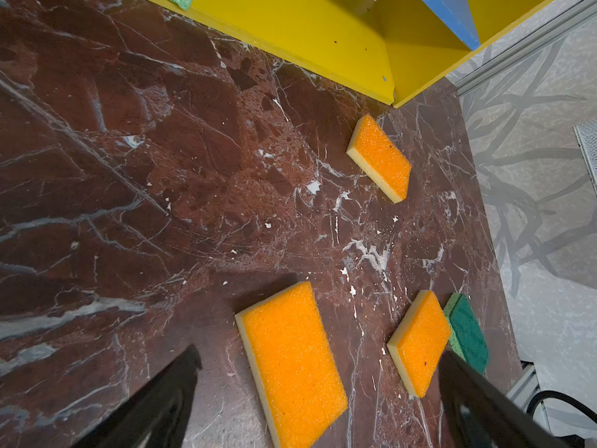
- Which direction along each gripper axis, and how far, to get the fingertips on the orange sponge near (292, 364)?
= 1.9 cm to the left, 10.8 cm down, 7.9 cm forward
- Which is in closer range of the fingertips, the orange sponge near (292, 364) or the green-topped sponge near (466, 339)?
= orange sponge
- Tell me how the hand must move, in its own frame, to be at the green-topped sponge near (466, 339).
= 24.2 cm to the right, 24.8 cm down, 21.7 cm forward
